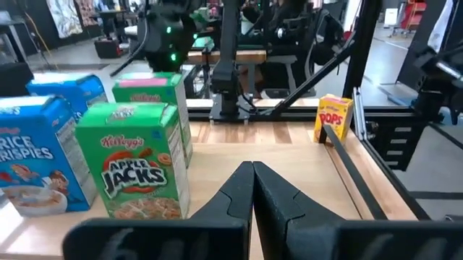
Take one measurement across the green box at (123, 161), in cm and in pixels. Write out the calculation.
True size: about 8.0 cm
Edge pixels: (87, 162), (183, 160)
Apparent size = sqrt((183 - 87)^2 + (162 - 160)^2) = 96 px
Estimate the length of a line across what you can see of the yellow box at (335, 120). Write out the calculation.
True size: about 8.6 cm
Edge pixels: (316, 117), (350, 123)
Apparent size = sqrt((350 - 316)^2 + (123 - 117)^2) = 35 px
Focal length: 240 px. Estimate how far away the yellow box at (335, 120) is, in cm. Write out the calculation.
Depth = focal length * true size / apparent size = 240 * 8.6 / 35 = 59.0 cm
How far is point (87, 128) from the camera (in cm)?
17.7
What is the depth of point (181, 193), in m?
0.220
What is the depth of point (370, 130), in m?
0.770
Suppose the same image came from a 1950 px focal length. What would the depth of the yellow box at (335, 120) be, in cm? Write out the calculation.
Depth = focal length * true size / apparent size = 1950 * 8.6 / 35 = 479.1 cm
